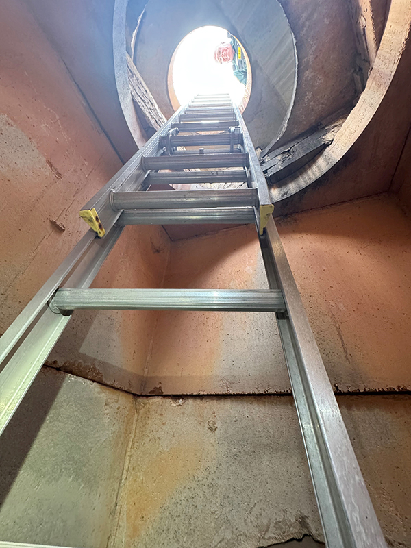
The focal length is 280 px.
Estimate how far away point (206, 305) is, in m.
0.549
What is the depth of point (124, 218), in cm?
77.0
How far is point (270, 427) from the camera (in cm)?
86.2
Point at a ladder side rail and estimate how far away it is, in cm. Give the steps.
Position in the image: (127, 177)
Edge pixels: (92, 227), (183, 107)
Apparent size = sqrt((183 - 92)^2 + (227 - 107)^2) = 151 px
Real size ≈ 45.0 cm
Distance from the camera = focal length * real size / apparent size = 280 * 45.0 / 151 = 83.4 cm
